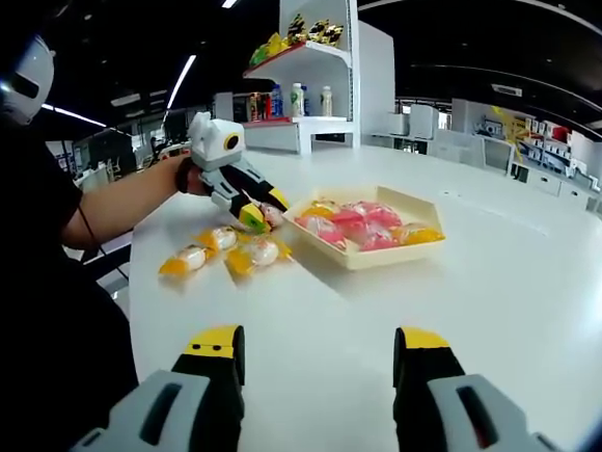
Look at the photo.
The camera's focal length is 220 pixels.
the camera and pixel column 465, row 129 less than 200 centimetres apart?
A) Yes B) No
B) No

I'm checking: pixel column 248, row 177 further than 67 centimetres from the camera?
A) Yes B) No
B) No

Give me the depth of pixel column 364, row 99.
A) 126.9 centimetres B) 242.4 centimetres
B) 242.4 centimetres

